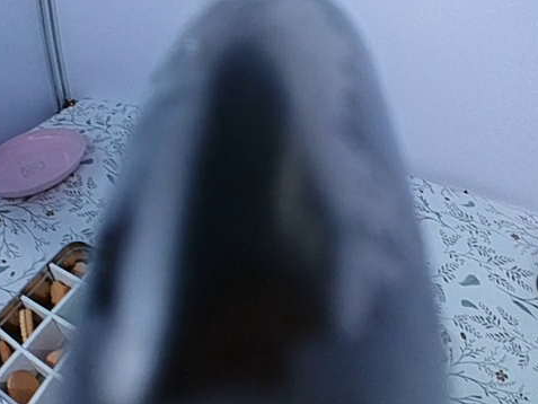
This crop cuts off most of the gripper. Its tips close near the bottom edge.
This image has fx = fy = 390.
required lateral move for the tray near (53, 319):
left
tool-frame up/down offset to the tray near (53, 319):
down 5.6 inches
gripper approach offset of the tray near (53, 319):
6.8 inches
